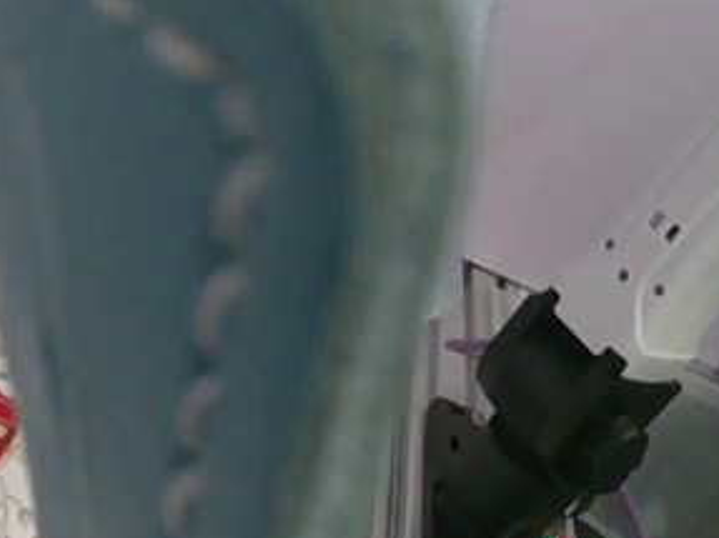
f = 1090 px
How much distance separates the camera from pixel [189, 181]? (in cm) 6.9 cm
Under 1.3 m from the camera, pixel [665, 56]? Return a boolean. true
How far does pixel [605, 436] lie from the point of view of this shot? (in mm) 566 mm
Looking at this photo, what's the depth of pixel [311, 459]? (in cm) 7.1 cm
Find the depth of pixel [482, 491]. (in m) 0.616 m
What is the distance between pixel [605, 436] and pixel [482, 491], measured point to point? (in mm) 83 mm
